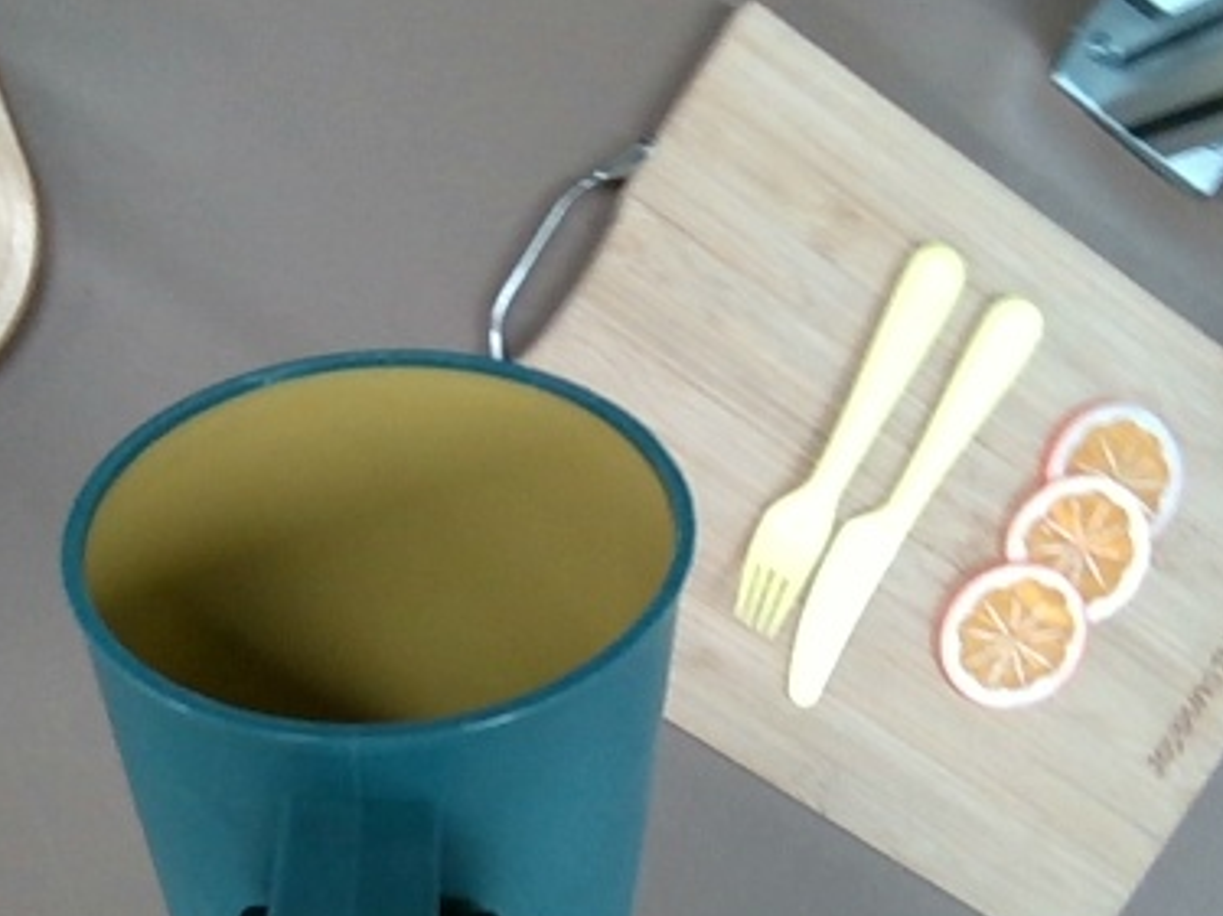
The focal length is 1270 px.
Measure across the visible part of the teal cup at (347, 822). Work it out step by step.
Physical size ≈ 7.1 cm
Edges: (162, 880), (657, 727)
Size in pixels = √((657 − 162)² + (880 − 727)²) = 518 px
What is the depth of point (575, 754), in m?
0.156
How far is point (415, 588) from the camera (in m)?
0.216
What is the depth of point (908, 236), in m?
0.472
